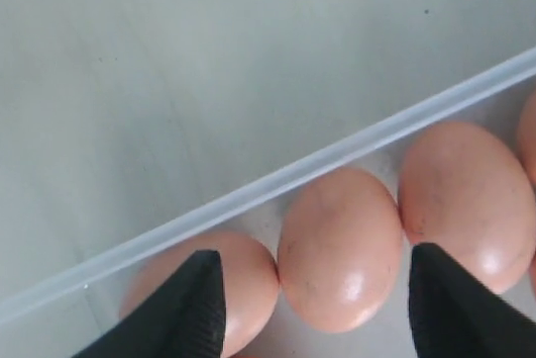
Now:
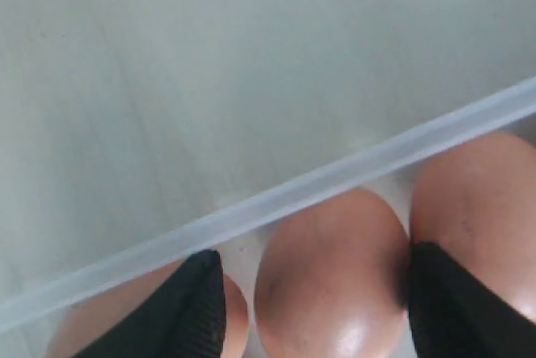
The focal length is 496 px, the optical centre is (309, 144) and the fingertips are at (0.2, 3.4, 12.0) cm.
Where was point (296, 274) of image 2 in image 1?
[307, 236]
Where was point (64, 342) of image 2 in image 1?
[136, 296]
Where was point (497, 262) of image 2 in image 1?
[462, 225]
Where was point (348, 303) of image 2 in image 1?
[349, 257]
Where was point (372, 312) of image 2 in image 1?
[369, 265]
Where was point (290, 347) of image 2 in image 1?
[302, 292]
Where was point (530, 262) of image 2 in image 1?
[488, 223]
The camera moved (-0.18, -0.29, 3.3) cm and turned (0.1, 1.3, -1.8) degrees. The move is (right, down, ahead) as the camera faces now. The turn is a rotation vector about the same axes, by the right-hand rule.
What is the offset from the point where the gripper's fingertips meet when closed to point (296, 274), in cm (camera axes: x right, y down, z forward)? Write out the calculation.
In image 1: (307, 236)
Lens distortion: small
With the camera's turn undone = (307, 236) rotated by (-0.1, -1.3, 1.8) degrees = (293, 237)
Shift in y = 237 - 274 = -37 px
Pixels from centre = 237 - 144 = 93 px
Depth = (focal length × move down - pixels from centre × move ahead) / shift = (496 × (-0.29) - 93 × 3.3) / (-37) = (-143.84 - 306.9) / (-37) = -450.74 / (-37) = 12.2 cm
Right of the camera = (x - centre x) × depth / focal length = (296 - 309) × 12.2 / 496 = -0.3 cm
Down from the camera = (y - centre y) × depth / focal length = (274 - 144) × 12.2 / 496 = 3.2 cm
From the fingertips = (right, down, depth) - fingertips = (-0.3, 3.2, 12.2) - (0.2, 3.4, 12.0) = (-0.5, -0.2, 0.2) cm
Between the fingers? yes
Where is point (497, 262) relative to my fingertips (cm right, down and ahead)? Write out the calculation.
In image 1: (462, 225)
Lens distortion: small
With the camera's turn undone = (462, 225) rotated by (-0.1, -1.3, 1.8) degrees = (447, 230)
Shift in x = 447 - 497 = -50 px
Pixels from centre = 447 - 309 = 138 px
Depth = (focal length × move right - pixels from centre × move ahead) / shift = (496 × (-0.18) - 138 × 3.3) / (-50) = (-89.28 - 455.4) / (-50) = -544.68 / (-50) = 10.9 cm
Right of the camera = (x - centre x) × depth / focal length = (497 - 309) × 10.9 / 496 = 4.1 cm
Down from the camera = (y - centre y) × depth / focal length = (262 - 144) × 10.9 / 496 = 2.6 cm
From the fingertips = (right, down, depth) - fingertips = (4.1, 2.6, 10.9) - (0.2, 3.4, 12.0) = (3.9, -0.8, -1.1) cm
Between the fingers? maybe
